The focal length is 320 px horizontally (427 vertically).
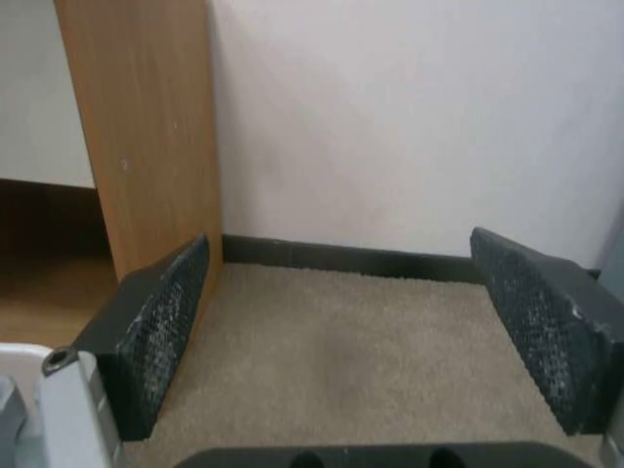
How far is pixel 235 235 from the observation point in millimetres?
723

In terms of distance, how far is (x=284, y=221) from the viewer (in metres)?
0.707

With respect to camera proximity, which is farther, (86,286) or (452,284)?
(452,284)

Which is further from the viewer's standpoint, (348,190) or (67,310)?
(348,190)

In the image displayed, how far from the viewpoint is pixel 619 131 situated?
608 mm

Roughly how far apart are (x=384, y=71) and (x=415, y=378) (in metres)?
0.420

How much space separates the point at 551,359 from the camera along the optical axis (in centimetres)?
8.5

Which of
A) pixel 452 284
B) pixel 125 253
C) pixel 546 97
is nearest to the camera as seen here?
pixel 125 253

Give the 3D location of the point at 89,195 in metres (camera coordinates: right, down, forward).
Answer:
(-0.480, -0.064, 0.674)

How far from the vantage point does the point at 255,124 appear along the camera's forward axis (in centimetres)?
62.8

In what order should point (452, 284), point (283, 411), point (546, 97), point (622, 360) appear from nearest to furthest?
point (622, 360)
point (283, 411)
point (546, 97)
point (452, 284)

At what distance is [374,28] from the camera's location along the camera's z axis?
0.555 meters

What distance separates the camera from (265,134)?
2.078 ft

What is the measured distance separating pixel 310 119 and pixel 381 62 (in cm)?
15.4

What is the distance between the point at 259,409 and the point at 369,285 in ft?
1.084

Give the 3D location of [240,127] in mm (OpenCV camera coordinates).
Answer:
(-144, -162, 631)

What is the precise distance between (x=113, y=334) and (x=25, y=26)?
1.060 feet

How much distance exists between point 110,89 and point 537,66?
0.678 metres

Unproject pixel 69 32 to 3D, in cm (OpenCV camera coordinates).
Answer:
(-21.2, -13.3, 27.4)

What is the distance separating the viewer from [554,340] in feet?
0.275

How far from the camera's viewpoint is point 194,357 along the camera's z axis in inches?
21.55

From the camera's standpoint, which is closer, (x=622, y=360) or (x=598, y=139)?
(x=622, y=360)

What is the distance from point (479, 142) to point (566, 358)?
0.627 metres
